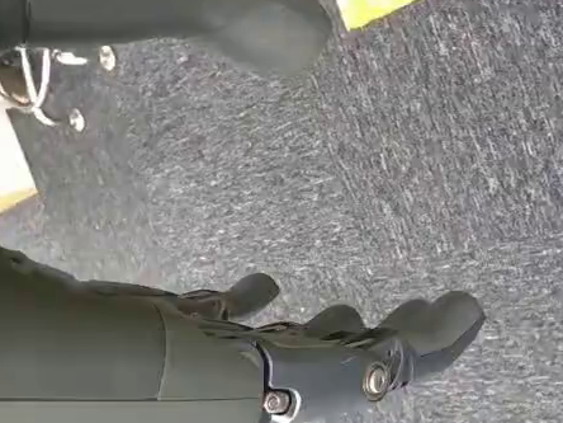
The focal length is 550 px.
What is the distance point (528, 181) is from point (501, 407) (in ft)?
1.079

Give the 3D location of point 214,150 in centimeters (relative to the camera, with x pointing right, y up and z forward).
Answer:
(-11.3, 10.5, 96.6)

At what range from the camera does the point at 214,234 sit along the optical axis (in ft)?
3.401

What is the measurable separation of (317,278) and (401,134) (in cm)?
29.7

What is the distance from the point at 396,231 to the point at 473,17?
0.302m

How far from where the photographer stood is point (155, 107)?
1036 mm

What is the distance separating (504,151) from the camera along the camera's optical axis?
627 millimetres

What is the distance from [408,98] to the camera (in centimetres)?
69.0

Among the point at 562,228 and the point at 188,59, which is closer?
the point at 562,228

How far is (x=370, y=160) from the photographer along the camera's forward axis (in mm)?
758

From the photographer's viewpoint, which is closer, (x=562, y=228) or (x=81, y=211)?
(x=562, y=228)

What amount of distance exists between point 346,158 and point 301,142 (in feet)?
0.278

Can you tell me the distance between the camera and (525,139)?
60.7cm

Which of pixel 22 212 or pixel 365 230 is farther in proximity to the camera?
pixel 22 212

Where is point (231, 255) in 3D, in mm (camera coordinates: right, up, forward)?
(-90, -82, 1026)

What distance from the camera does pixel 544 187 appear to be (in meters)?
0.608

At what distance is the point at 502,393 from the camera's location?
726 mm

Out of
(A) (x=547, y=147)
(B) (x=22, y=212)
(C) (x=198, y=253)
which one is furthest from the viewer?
(B) (x=22, y=212)

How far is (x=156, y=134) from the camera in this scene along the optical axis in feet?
3.469

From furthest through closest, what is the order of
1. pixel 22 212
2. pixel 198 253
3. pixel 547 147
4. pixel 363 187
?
pixel 22 212
pixel 198 253
pixel 363 187
pixel 547 147

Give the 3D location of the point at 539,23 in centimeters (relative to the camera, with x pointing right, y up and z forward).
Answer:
(27.5, 20.0, 56.0)

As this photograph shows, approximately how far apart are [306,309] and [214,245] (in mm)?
225

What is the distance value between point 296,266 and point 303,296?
55mm
